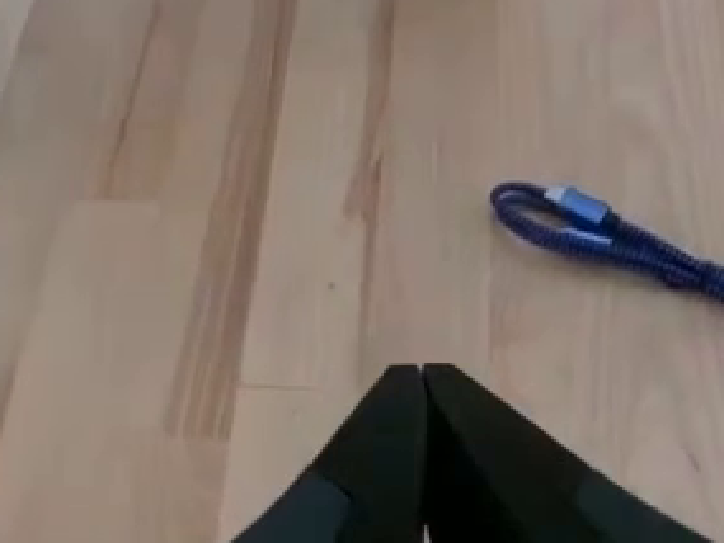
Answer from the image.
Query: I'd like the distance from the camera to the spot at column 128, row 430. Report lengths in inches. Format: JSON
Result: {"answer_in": 12.2}
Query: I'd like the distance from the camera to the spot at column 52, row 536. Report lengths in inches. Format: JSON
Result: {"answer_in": 11.7}
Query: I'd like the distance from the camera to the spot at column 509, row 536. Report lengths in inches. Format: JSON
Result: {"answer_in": 2.6}
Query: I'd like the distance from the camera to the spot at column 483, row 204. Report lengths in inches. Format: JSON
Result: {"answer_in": 12.9}
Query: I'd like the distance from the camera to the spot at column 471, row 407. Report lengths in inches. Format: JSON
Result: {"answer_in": 3.6}
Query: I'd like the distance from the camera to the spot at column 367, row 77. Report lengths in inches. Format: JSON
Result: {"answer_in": 14.1}
